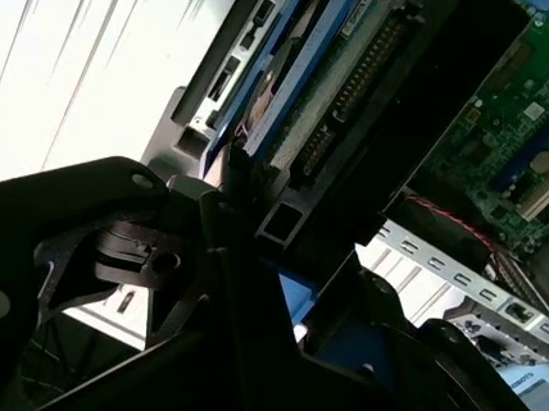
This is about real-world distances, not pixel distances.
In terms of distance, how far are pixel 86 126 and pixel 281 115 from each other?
1.204 feet

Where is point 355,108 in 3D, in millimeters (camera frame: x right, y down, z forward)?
(17, -21, 113)

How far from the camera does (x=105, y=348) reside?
1.483 meters

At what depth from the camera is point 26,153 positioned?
0.477 m

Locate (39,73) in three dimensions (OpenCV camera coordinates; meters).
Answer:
(-0.209, -0.117, 0.443)

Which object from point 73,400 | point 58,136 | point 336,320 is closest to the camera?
point 73,400

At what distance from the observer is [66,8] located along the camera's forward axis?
41.9 cm

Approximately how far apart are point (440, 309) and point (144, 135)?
35.8 cm

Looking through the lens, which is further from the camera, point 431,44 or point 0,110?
point 0,110

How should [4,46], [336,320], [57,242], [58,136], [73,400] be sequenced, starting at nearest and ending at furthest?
[73,400] < [57,242] < [336,320] < [4,46] < [58,136]

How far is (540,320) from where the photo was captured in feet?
1.127

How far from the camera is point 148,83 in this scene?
1.466 ft

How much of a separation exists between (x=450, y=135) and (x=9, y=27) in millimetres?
389

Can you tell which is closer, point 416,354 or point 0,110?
point 416,354

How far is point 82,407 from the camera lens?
0.063 metres

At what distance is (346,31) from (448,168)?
360mm

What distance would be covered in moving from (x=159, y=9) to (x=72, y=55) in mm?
88

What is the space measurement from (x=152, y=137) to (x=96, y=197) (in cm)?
38.0

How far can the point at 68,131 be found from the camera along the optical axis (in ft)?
1.531

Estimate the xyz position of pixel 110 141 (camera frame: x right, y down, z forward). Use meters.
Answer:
(-0.153, -0.060, 0.471)

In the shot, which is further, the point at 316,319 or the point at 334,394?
the point at 316,319

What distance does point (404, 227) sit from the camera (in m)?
0.316

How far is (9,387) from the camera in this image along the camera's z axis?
67 millimetres
